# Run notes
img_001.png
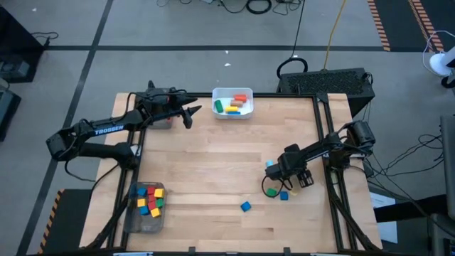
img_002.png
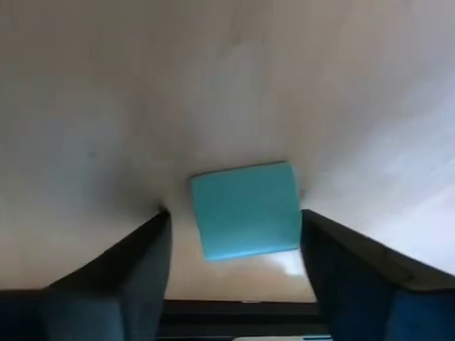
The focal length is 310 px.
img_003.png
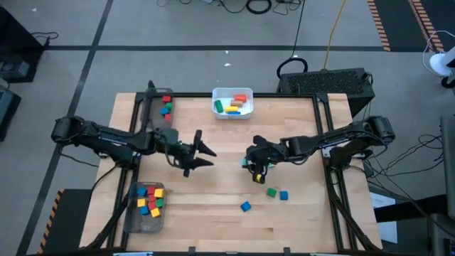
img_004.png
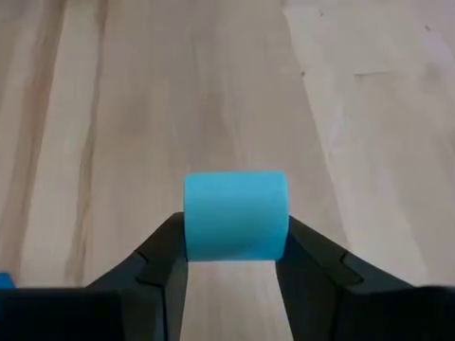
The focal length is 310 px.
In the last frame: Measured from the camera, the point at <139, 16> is 32.1 centimetres away.
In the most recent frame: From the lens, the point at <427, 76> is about 28.9 centimetres away.
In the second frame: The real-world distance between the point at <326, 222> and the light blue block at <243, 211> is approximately 2.6 centimetres.
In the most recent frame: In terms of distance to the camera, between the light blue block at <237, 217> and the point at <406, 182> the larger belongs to the point at <406, 182>.
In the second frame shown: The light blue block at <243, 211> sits 9.1 centimetres from the camera.
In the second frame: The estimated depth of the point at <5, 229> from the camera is 9.7 centimetres.
